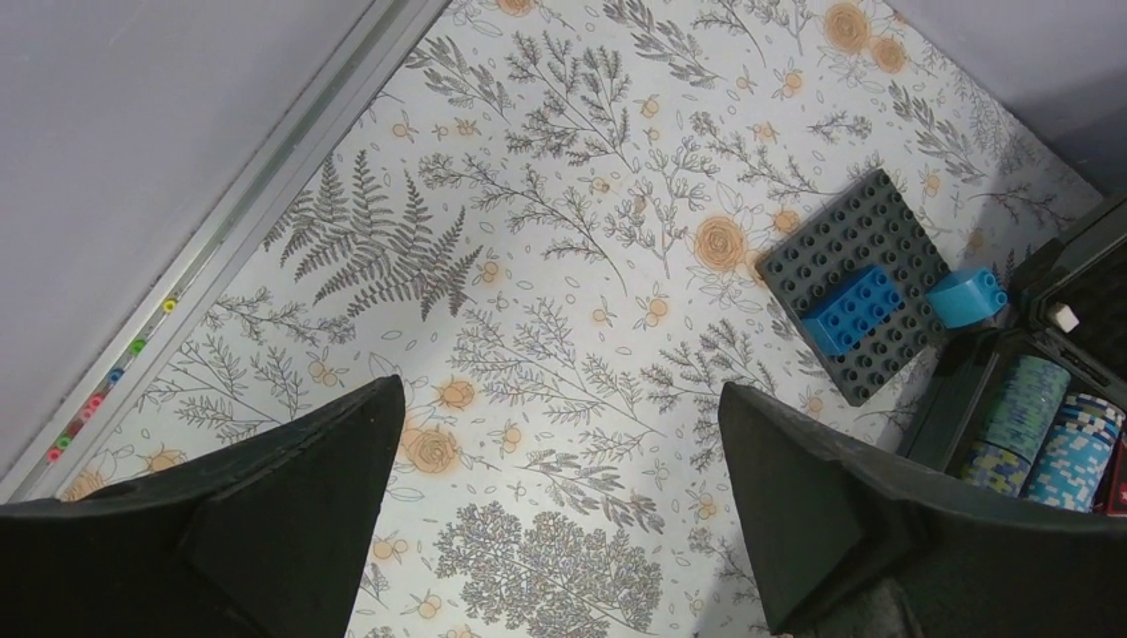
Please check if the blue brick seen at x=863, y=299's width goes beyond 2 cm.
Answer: yep
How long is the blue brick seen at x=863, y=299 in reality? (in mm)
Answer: approx. 67 mm
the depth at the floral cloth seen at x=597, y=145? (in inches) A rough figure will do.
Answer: approx. 15 in
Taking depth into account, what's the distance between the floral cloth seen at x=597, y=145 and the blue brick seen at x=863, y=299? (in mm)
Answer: approx. 211 mm
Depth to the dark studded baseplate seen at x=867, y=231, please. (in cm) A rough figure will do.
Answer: approx. 42 cm
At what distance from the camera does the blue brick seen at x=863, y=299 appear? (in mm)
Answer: approx. 391 mm
